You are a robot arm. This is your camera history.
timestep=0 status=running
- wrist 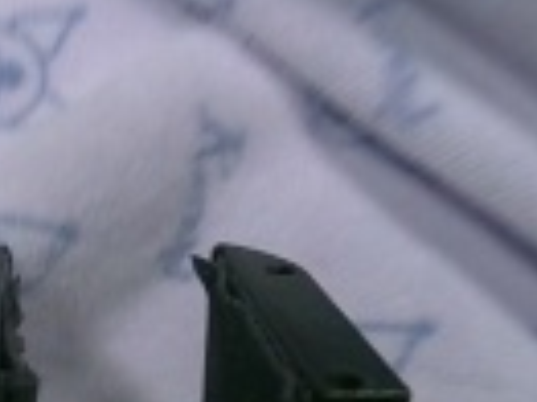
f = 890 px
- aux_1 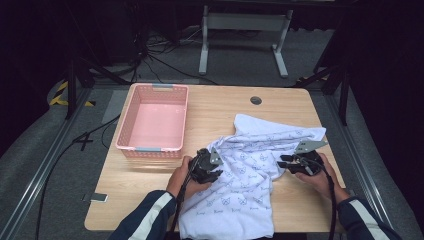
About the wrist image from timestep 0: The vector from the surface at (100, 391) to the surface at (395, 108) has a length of 8.1 centimetres.
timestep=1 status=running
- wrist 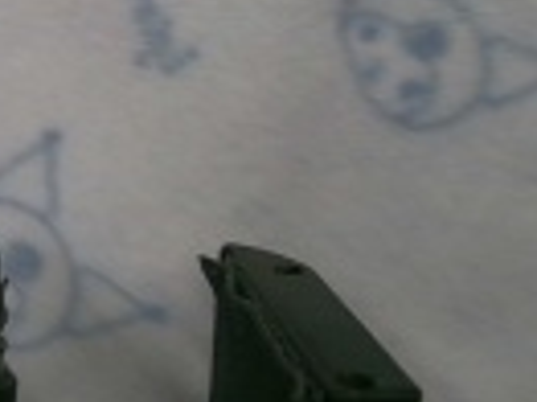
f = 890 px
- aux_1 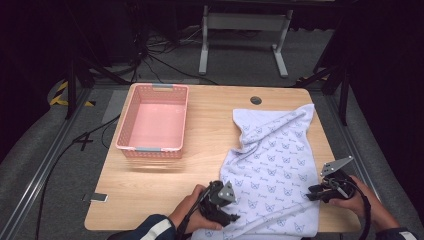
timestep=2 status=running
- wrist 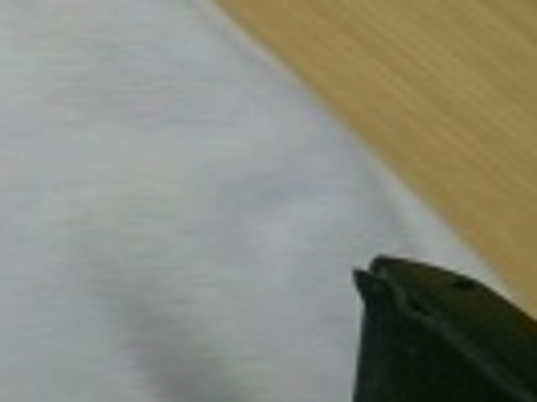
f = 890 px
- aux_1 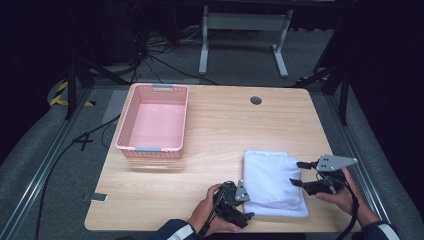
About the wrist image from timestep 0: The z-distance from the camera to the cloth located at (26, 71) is 17.4 centimetres.
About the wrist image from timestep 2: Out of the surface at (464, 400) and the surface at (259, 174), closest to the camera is the surface at (464, 400).
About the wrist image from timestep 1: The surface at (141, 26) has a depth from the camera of 13.9 centimetres.
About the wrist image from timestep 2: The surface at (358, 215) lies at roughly 19.3 centimetres from the camera.
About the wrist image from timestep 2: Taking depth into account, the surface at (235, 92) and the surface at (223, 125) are 1.0 centimetres apart.
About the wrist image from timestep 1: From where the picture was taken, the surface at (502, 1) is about 14.3 centimetres away.
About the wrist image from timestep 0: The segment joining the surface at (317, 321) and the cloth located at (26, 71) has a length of 10.3 centimetres.
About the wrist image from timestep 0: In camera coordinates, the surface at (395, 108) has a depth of 18.7 centimetres.
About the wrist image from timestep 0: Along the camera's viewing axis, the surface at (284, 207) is 17.6 centimetres out.
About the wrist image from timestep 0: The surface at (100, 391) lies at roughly 15.1 centimetres from the camera.
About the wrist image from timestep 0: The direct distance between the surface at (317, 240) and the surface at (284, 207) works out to 0.9 centimetres.
